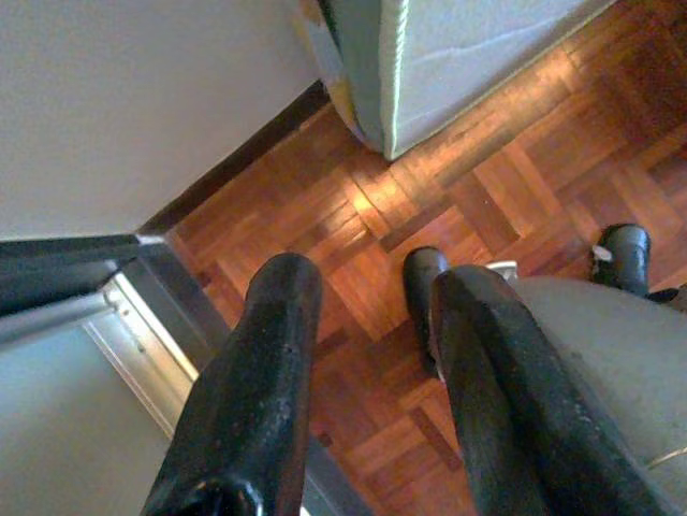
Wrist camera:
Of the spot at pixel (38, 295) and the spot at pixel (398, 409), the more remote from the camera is the spot at pixel (398, 409).
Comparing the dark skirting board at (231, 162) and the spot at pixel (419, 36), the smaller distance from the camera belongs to the spot at pixel (419, 36).
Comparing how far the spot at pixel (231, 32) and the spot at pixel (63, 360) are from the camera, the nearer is the spot at pixel (231, 32).
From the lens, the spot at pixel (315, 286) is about 9.5 cm away.
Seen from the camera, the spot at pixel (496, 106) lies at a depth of 63.0 cm.
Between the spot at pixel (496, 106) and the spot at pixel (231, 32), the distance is 42.1 cm.
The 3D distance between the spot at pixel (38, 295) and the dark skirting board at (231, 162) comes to 28.9 cm.
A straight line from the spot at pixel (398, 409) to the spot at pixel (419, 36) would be 60.6 cm long.
